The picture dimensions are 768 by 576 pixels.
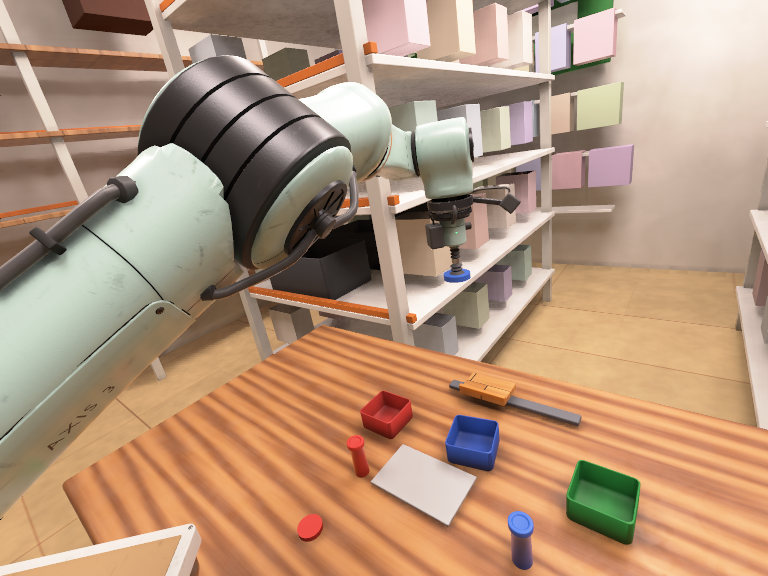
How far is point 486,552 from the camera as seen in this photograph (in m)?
0.566

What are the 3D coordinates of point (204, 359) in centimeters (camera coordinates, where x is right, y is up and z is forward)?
(-148.0, -58.9, 304.3)

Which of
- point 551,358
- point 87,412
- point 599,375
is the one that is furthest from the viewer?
point 551,358

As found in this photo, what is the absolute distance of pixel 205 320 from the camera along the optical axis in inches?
138.60

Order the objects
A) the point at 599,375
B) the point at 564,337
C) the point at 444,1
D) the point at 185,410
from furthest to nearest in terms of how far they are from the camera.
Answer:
the point at 564,337 → the point at 599,375 → the point at 444,1 → the point at 185,410

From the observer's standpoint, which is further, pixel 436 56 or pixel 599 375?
pixel 599 375

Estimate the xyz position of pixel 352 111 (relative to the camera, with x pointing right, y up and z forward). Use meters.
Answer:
(-0.024, 0.134, 0.281)

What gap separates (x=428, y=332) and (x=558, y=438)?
3.459 feet

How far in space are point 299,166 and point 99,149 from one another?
3459 mm

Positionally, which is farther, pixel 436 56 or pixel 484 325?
pixel 484 325

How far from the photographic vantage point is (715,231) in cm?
291.2

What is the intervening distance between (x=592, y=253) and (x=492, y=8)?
8.067ft

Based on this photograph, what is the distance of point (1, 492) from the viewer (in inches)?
6.56

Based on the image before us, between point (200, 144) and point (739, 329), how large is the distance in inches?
119.68

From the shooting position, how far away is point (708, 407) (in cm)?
172.6

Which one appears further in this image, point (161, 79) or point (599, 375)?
point (161, 79)

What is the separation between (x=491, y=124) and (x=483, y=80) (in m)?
0.241

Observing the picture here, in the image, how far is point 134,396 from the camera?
267.4 centimetres

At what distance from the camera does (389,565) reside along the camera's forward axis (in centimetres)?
57.1

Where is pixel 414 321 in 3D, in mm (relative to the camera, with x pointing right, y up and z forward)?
(116, -128, 1406)

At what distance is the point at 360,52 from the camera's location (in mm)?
1093

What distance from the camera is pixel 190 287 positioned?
191 millimetres

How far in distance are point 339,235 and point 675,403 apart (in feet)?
6.318
